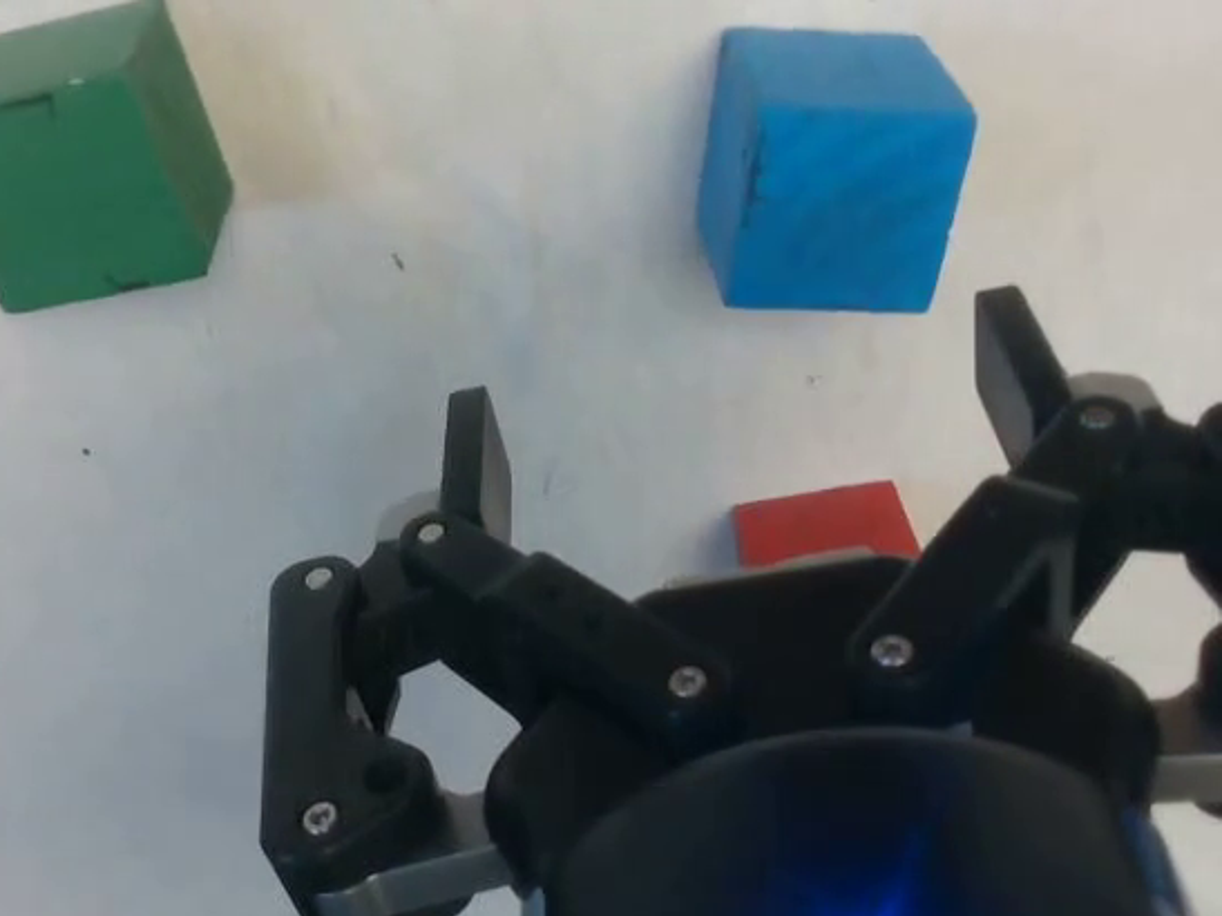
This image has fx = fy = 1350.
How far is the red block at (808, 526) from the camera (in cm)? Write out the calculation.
Real size ≈ 5.0 cm
Edge pixels: (736, 532), (908, 518)
Size in pixels = √((908 - 736)² + (532 - 518)²) = 173 px
Distance from the camera = focal length · real size / size in pixels = 1350 · 5.0 / 173 = 39.0 cm
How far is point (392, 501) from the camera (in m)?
0.42
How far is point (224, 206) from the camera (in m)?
0.34
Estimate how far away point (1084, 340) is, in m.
0.39
